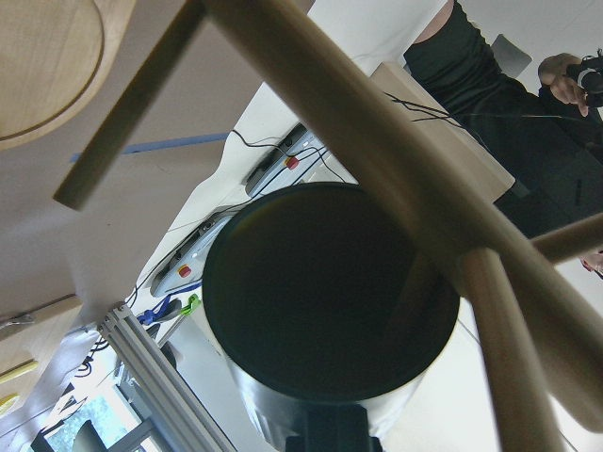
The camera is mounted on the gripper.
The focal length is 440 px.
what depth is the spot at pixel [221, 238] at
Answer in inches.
about 5.6 inches
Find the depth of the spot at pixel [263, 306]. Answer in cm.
about 17.8 centimetres
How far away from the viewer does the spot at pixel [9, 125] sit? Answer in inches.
about 10.6 inches
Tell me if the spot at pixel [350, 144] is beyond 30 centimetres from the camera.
no
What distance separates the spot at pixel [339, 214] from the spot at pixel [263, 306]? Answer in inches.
about 2.0 inches
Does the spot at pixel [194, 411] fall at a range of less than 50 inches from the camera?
yes
